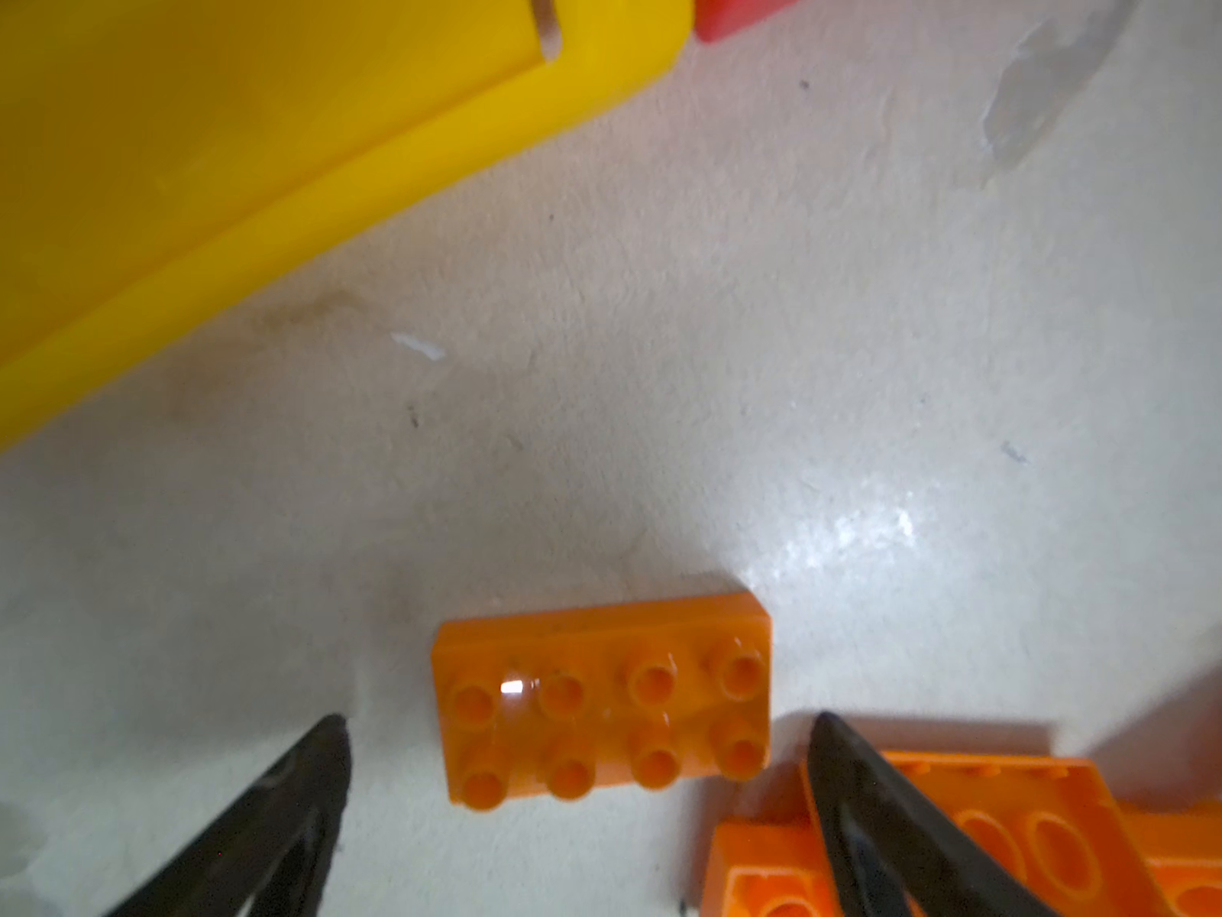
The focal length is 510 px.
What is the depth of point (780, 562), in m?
0.105
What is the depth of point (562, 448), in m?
0.097
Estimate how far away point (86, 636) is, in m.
0.098
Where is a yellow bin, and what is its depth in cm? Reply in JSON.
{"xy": [125, 154], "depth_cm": 4.8}
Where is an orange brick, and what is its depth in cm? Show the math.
Location: (583, 698)
Edge pixels: (439, 719), (769, 680)
Size in the image = √((769 - 439)² + (719 - 680)²) = 332 px
Physical size ≈ 6.0 cm
Depth = focal length · physical size / size in the image = 510 · 6.0 / 332 = 9.2 cm
